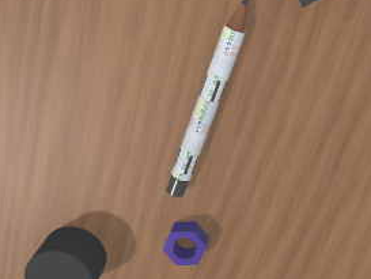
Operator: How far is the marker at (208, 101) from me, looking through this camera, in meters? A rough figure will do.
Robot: 0.32 meters.
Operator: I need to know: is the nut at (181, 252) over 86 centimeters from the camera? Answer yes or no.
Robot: No.
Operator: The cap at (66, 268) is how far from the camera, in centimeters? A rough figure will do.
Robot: 36 centimeters.
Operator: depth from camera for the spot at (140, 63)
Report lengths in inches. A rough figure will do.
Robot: 13 inches.
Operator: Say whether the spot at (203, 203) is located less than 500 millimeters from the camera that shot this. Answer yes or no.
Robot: Yes.
